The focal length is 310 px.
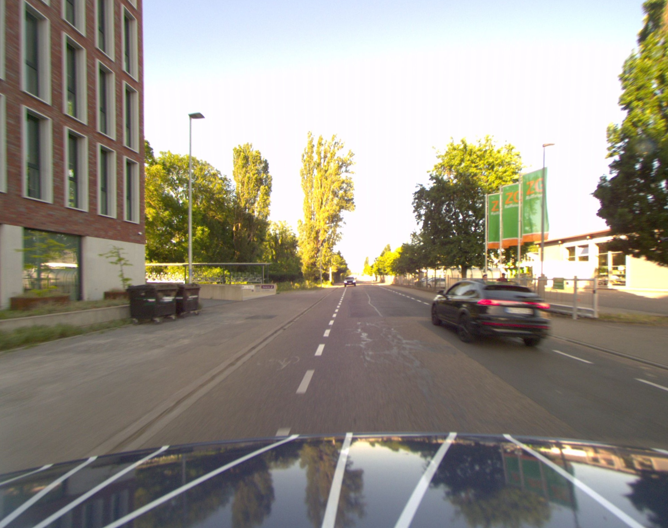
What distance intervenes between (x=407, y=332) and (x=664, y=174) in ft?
34.2

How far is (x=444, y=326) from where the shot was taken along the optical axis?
9770mm

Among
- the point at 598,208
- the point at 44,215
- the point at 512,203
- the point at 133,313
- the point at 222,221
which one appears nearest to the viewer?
the point at 133,313

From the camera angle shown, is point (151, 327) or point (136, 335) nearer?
point (136, 335)

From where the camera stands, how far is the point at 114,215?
14049mm

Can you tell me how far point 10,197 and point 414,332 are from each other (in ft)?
42.7

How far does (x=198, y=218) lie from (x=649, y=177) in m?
54.5

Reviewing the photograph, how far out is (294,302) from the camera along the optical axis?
67.7 feet

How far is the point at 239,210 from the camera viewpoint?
2370 inches

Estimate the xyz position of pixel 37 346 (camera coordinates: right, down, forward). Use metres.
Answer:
(-6.92, 1.96, 7.49)

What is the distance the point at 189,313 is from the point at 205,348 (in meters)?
5.43

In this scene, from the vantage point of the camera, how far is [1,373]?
566cm

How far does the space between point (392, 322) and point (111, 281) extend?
478 inches

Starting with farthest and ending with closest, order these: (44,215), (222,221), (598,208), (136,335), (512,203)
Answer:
(222,221)
(512,203)
(598,208)
(44,215)
(136,335)

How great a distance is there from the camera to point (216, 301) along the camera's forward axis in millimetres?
20811

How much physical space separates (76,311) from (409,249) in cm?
4075

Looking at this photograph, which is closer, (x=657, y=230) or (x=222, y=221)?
(x=657, y=230)

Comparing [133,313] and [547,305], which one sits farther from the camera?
[133,313]

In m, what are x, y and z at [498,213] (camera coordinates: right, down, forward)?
(10.57, -3.21, 19.25)

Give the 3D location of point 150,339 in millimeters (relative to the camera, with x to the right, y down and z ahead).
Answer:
(-4970, 2081, 8553)

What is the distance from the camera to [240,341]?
26.3ft

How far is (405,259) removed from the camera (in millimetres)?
39762

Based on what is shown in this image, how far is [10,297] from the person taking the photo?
9981mm
